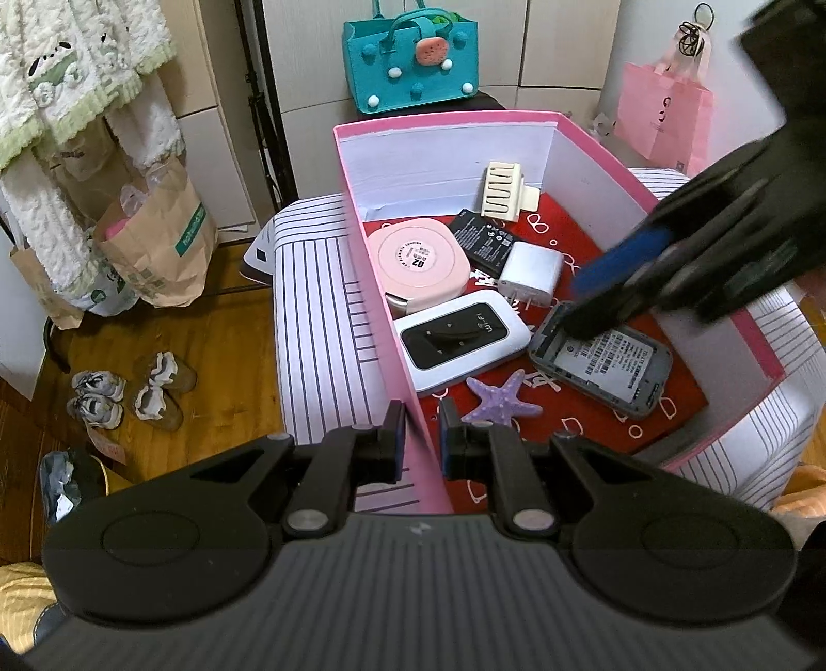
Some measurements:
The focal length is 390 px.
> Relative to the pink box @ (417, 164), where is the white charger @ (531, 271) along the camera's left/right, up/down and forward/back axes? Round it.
right 9 cm, down 10 cm, back 3 cm
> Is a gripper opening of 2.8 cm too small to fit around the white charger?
yes
